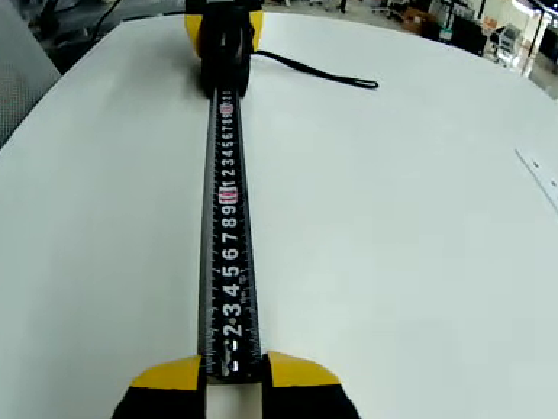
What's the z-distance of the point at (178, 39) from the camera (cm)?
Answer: 38.9 cm
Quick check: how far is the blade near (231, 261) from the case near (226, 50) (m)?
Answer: 0.187 m
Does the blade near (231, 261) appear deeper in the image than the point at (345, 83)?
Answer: no
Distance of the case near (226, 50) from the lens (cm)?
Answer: 23.7 cm
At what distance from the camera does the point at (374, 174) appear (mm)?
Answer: 221 mm
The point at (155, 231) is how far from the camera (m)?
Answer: 0.167 m
